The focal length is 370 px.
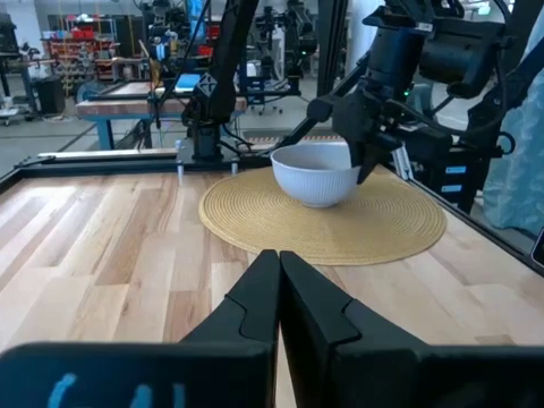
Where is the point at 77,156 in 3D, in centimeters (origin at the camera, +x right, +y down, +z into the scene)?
(-43.1, -10.4, 78.5)

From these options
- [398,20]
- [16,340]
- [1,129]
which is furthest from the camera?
[1,129]

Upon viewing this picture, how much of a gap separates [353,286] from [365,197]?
255 mm

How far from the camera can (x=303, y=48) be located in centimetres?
162.8

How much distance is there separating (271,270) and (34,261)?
0.46 meters

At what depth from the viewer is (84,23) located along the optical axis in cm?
412.7

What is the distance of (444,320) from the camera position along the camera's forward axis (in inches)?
13.99

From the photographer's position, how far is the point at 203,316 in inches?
13.86

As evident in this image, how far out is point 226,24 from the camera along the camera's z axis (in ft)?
1.96

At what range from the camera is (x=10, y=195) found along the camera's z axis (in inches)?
24.55

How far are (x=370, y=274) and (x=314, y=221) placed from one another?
0.458 feet

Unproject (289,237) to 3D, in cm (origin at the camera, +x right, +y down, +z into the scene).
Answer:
(2.3, 4.5, 49.6)

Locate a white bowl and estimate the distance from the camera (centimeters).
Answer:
[315, 172], 52.0 centimeters

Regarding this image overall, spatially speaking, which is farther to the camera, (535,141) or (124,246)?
(535,141)

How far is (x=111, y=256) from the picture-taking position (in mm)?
449

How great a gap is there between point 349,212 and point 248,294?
1.679 ft

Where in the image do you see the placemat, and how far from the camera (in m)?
(338, 221), 0.541 m

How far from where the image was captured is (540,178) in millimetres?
1720

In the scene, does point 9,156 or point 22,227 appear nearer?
point 22,227
